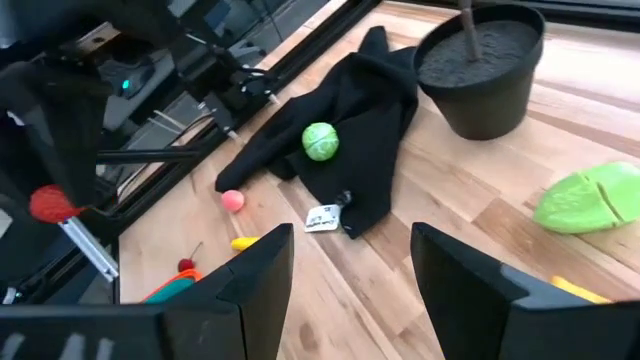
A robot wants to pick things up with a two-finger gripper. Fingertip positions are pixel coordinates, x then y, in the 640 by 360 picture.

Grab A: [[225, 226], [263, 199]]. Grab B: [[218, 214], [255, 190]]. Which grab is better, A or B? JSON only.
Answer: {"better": "B", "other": "misses"}

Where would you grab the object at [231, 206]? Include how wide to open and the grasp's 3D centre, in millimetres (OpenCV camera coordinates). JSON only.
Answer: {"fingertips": [[221, 212], [252, 193]], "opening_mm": 62, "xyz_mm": [-140, 35, 508]}

